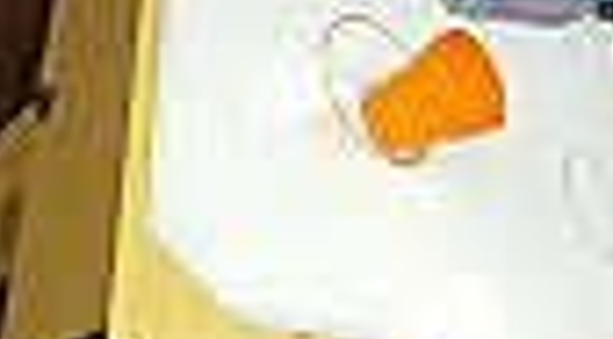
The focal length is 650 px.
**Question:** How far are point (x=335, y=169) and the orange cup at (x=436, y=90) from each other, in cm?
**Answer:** 8.4 centimetres

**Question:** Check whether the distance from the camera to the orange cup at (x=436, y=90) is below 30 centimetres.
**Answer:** no

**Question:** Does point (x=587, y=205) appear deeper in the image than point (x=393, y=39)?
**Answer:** yes

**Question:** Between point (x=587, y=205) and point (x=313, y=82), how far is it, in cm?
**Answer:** 41.8 centimetres

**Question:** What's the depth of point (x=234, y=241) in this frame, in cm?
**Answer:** 36.5 centimetres

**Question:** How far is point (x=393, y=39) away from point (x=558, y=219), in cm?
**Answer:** 26.7 centimetres

